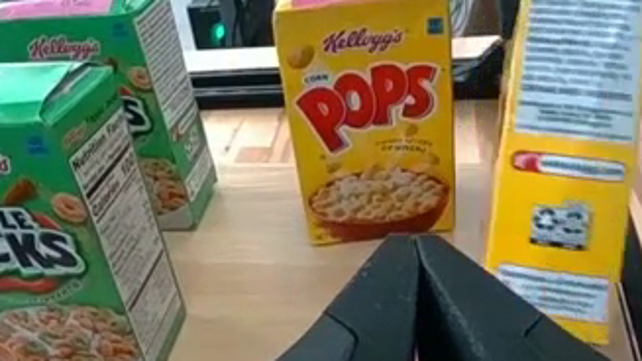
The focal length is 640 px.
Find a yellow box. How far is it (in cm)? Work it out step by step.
Pixel: (360, 14)
Opposite edges: (287, 111), (451, 93)
Apparent size = √((451 - 287)² + (111 - 93)²) = 165 px
True size ≈ 6.8 cm
Depth = focal length · true size / apparent size = 640 · 6.8 / 165 = 26.4 cm
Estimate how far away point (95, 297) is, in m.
0.210
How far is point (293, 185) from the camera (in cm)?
35.3
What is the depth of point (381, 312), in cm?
7.5
